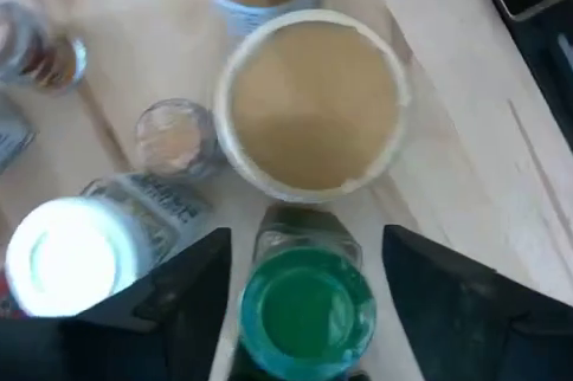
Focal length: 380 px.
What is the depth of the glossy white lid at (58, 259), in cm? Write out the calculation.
True size ~ 4.7 cm
Opposite edges: (10, 286), (133, 219)
Size in the image = sqrt((133 - 10)**2 + (286 - 219)**2) = 140 px
Depth = focal length * true size / size in the image = 380 * 4.7 / 140 = 12.8 cm
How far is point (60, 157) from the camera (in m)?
0.233
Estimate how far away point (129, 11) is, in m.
0.226
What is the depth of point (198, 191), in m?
0.230
